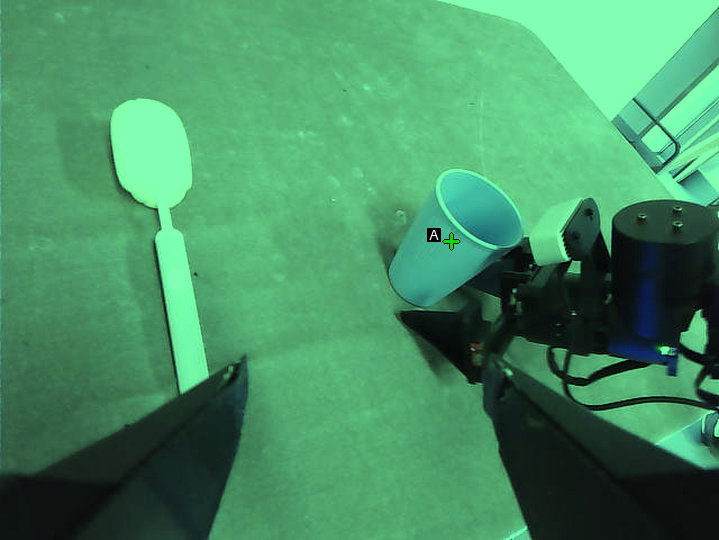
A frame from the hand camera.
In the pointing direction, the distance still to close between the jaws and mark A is 25.7 cm.
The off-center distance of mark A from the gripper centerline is 6.3 cm right.
